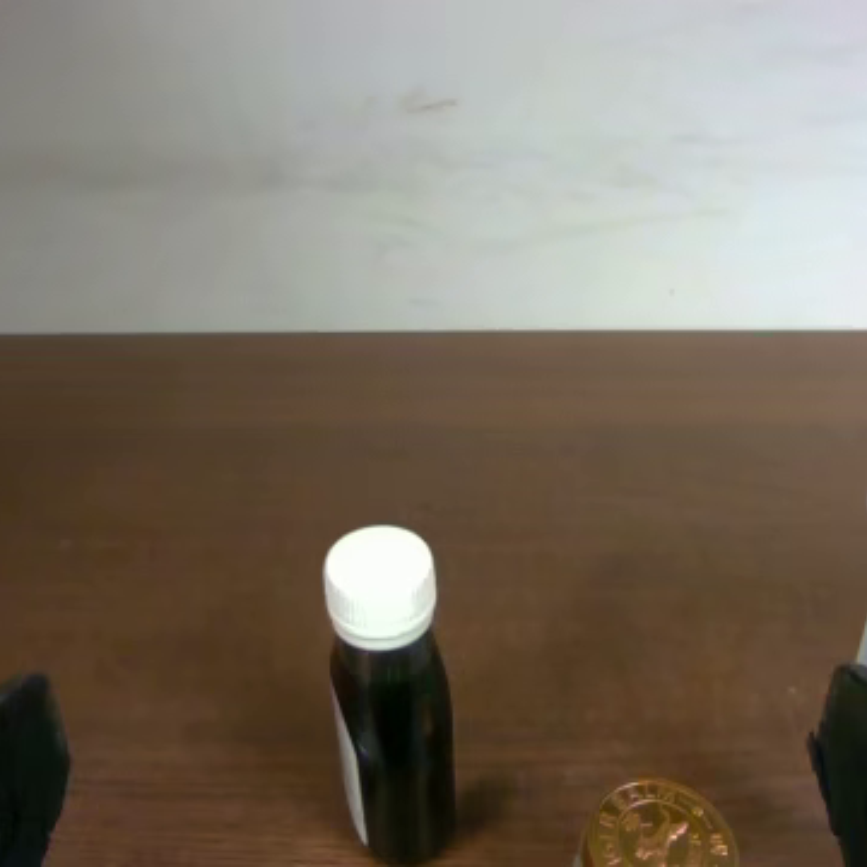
Someone named the side of the dark bottle at (379, 569) that the gold-lidded jar is on and got it right. Which side did they name, right or left? right
As the camera sees it, on which side, right or left, is the gold-lidded jar free to be touched without a sideways swipe also catching the dark bottle at (379, 569)? right
